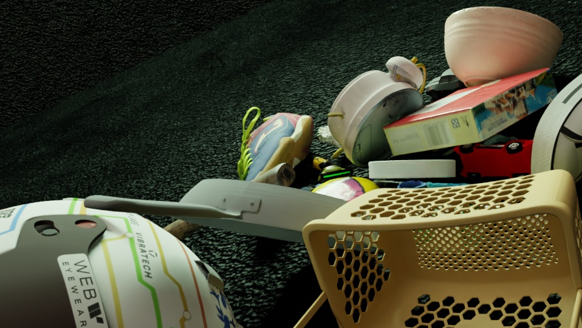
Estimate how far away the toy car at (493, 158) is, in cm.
63.2
